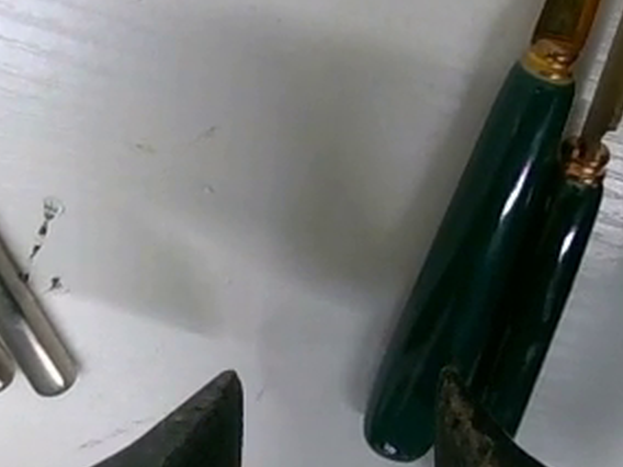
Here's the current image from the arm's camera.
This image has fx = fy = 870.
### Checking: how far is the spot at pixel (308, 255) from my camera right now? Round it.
15 cm.

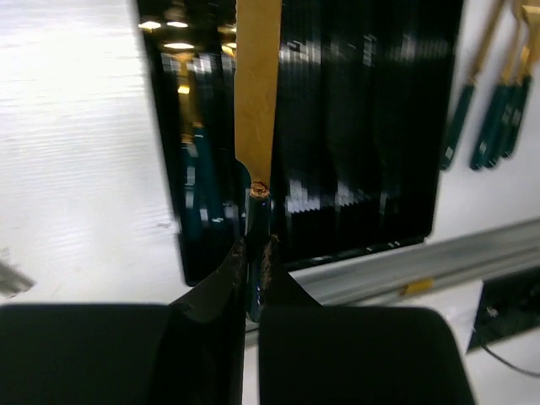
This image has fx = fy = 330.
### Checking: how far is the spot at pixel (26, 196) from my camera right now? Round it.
24 cm.

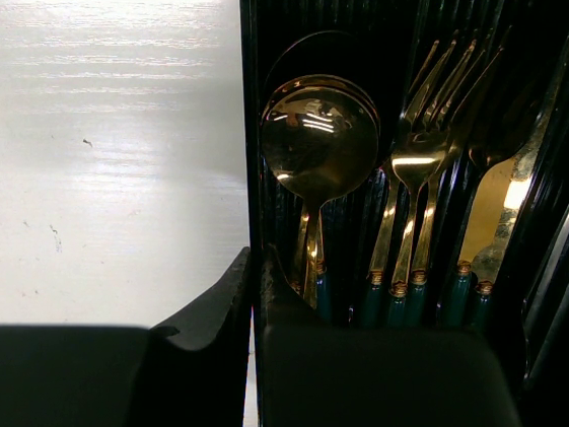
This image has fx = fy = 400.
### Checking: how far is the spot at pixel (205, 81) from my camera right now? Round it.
14 cm.

